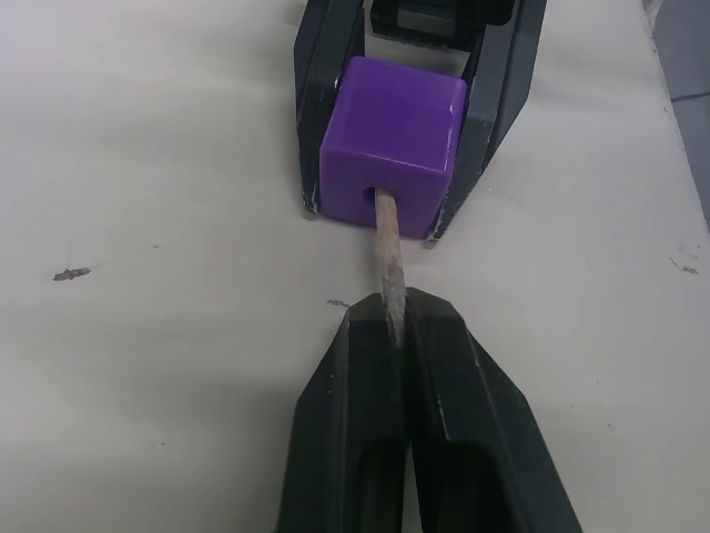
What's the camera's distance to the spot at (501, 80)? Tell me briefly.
Close to 10 cm.
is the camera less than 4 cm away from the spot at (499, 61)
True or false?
False
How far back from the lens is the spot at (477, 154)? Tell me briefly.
Looks like 10 cm.
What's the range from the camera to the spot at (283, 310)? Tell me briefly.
Close to 10 cm.
